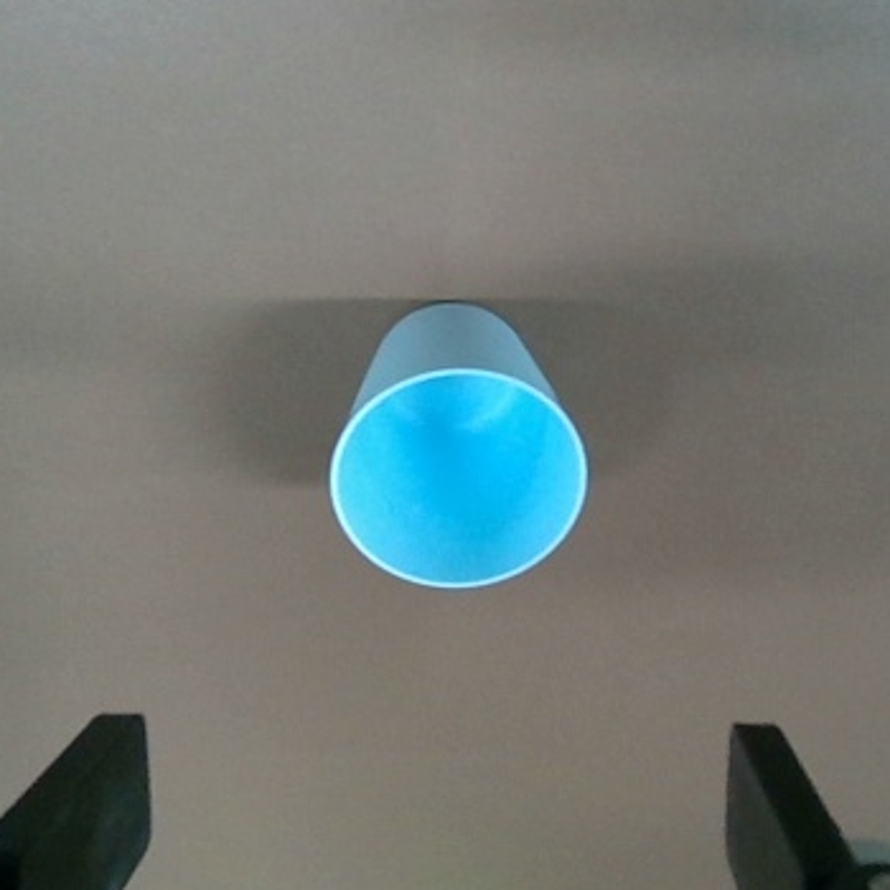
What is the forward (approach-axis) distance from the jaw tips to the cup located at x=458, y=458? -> ~211 mm
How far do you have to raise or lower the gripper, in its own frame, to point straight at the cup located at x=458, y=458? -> up: 23 mm
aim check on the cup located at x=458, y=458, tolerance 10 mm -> nope
